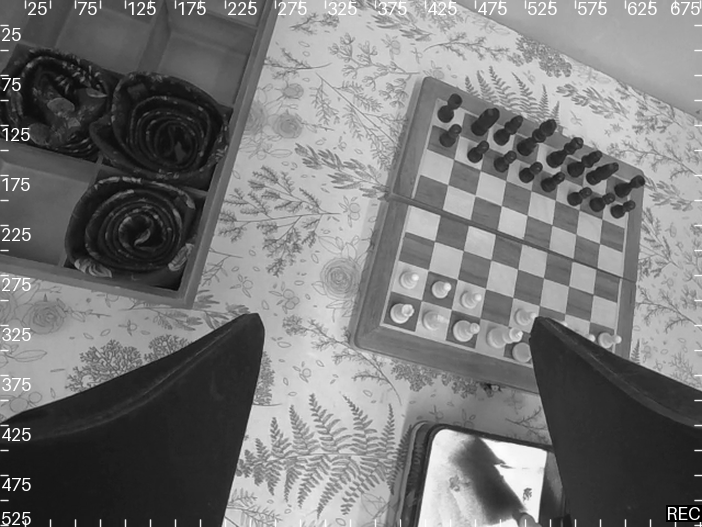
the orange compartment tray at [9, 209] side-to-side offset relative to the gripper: left 0.317 m
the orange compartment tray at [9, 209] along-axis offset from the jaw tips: 0.195 m
